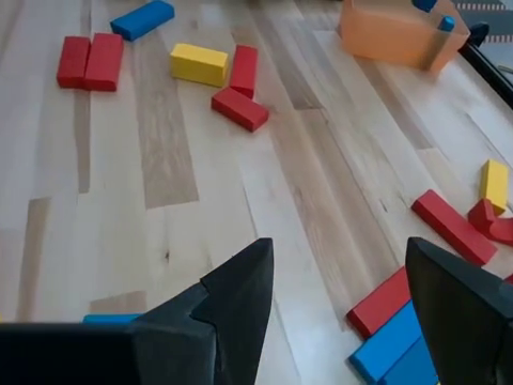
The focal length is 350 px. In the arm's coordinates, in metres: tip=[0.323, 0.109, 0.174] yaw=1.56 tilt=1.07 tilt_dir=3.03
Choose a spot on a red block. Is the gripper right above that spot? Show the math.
Red block: pixel (466, 240)
Spot straight below the gripper: (276, 379)
Offset right in the picture ~ 0.181 m
Offset up in the picture ~ 0.129 m
Picture right, in the arm's axes = (cos(yaw), sin(yaw)) = (cos(1.56), sin(1.56)) = (0.011, 1.000)
Picture up, in the arm's axes = (-sin(yaw), cos(yaw)) = (-1.000, 0.011)
Move = offset right * picture right + offset up * picture up = 0.181 * (0.011, 1.000) + 0.129 * (-1.000, 0.011) = (-0.127, 0.182) m
Goal = tip + move = (0.323, 0.109) + (-0.127, 0.182) = (0.196, 0.291) m
Distance to move = sqrt((-0.127)**2 + 0.182**2) = 0.222 m
Lined up (within 0.02 m)? 0.222 >= 0.02, so no
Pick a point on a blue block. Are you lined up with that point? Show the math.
Blue block: pixel (385, 347)
Spot straight below the gripper: (276, 379)
Offset right in the picture ~ 0.080 m
Offset up in the picture ~ 0.022 m
Picture right, in the arm's axes = (cos(yaw), sin(yaw)) = (cos(1.56), sin(1.56)) = (0.011, 1.000)
Picture up, in the arm's axes = (-sin(yaw), cos(yaw)) = (-1.000, 0.011)
Move = offset right * picture right + offset up * picture up = 0.080 * (0.011, 1.000) + 0.022 * (-1.000, 0.011) = (-0.021, 0.080) m
Goal = tip + move = (0.323, 0.109) + (-0.021, 0.080) = (0.302, 0.189) m
Distance to move = sqrt((-0.021)**2 + 0.080**2) = 0.083 m
Lined up (within 0.02 m)? 0.083 >= 0.02, so no
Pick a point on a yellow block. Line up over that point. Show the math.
Yellow block: pixel (198, 63)
Spot straight below the gripper: (276, 379)
Offset right in the picture ~ -0.113 m
Offset up in the picture ~ 0.315 m
Picture right, in the arm's axes = (cos(yaw), sin(yaw)) = (cos(1.56), sin(1.56)) = (0.011, 1.000)
Picture up, in the arm's axes = (-sin(yaw), cos(yaw)) = (-1.000, 0.011)
Move = offset right * picture right + offset up * picture up = -0.113 * (0.011, 1.000) + 0.315 * (-1.000, 0.011) = (-0.316, -0.110) m
Goal = tip + move = (0.323, 0.109) + (-0.316, -0.110) = (0.007, -0.001) m
Distance to move = sqrt((-0.316)**2 + (-0.110)**2) = 0.335 m
Lined up already (within 0.02 m)? 0.335 >= 0.02, so no
